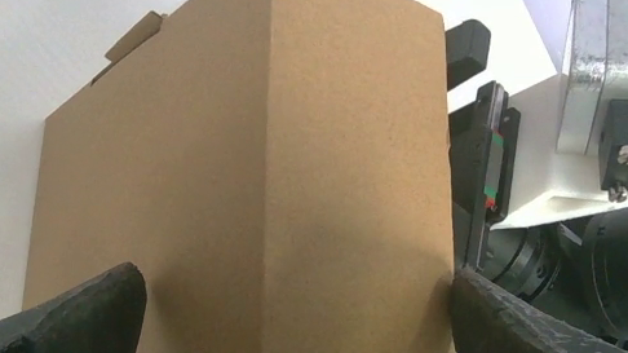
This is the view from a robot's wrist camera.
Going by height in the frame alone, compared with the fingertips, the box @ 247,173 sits higher.
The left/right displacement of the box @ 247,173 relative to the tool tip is 0.01 meters left.
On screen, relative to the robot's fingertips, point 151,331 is lower.
